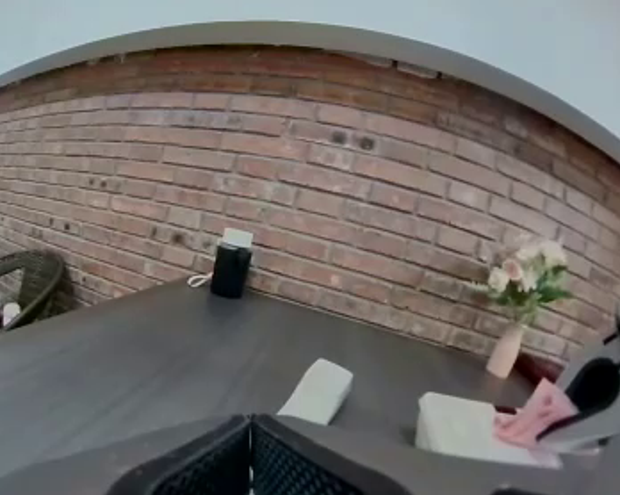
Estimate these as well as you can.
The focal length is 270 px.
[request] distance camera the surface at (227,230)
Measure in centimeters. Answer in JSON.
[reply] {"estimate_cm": 59.7}
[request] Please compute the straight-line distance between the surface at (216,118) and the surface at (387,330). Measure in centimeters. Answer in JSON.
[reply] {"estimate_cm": 74.7}
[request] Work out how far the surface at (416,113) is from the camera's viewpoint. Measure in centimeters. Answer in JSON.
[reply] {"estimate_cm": 67.4}
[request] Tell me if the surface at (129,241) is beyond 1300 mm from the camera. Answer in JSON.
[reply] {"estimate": false}
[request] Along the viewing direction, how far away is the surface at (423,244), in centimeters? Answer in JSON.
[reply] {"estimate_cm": 68.4}
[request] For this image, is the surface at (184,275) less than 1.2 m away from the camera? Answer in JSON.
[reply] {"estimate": true}
